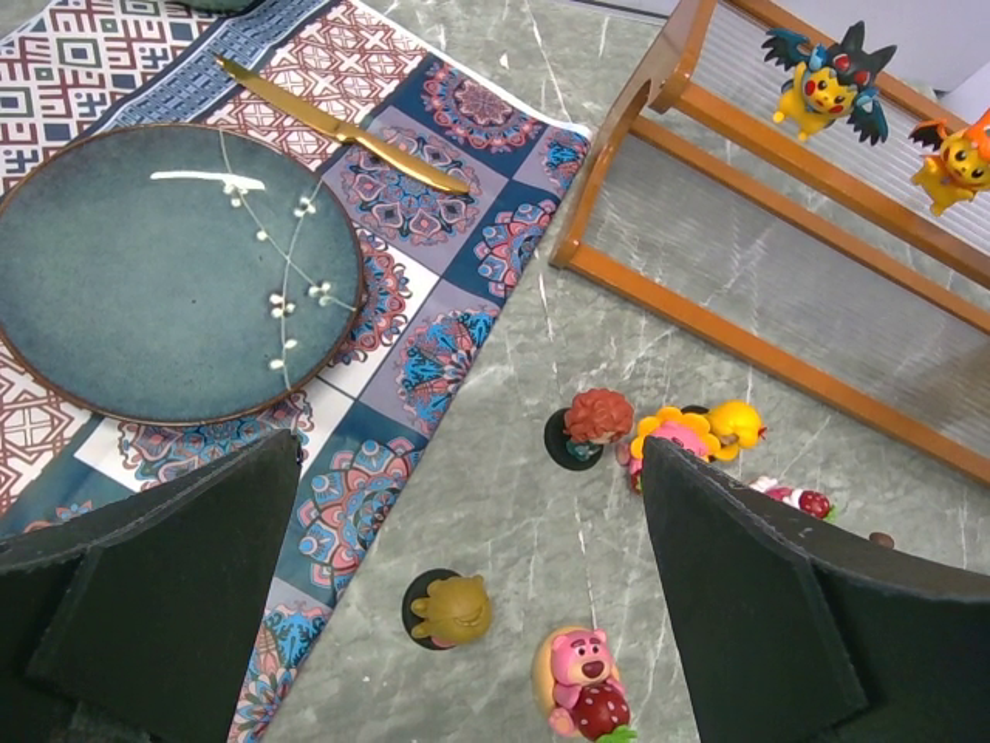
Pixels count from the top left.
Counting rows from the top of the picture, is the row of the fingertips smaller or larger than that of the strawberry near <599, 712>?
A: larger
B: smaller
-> B
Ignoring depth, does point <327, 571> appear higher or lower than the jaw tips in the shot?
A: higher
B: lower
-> B
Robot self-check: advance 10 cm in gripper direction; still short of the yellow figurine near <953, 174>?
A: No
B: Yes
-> B
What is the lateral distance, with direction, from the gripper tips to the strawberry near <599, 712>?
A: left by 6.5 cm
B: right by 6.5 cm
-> B
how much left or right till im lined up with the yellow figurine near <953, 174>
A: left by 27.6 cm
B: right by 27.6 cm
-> B
